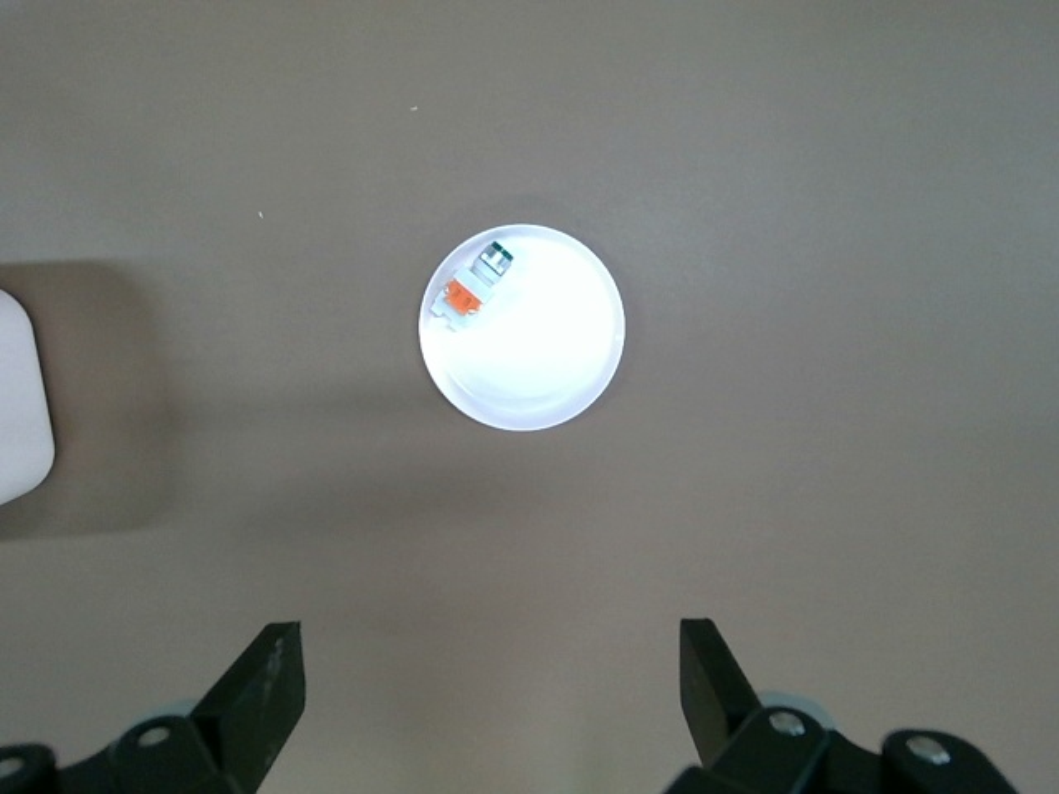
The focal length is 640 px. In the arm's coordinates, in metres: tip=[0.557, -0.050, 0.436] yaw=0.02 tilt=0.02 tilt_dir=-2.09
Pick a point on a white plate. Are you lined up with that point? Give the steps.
White plate: pixel (538, 354)
Going straight down, the gripper lands at: (522, 400)
Offset right in the image ≈ 0.016 m
Offset up in the image ≈ 0.043 m
Image right, in the arm's axes = (cos(yaw), sin(yaw)) = (cos(0.02), sin(0.02)) = (1.000, 0.020)
Image up, in the arm's axes = (-sin(yaw), cos(yaw)) = (-0.020, 1.000)
Move = offset right × image right + offset up × image up = 0.016 × (1.000, 0.020) + 0.043 × (-0.020, 1.000) = (0.015, 0.043) m
Target = tip + move = (0.557, -0.050) + (0.015, 0.043) = (0.572, -0.007) m
Distance to move = √(0.015² + 0.043²) = 0.046 m
Lined up (within 0.02 m)? 0.046 ≥ 0.02, so no
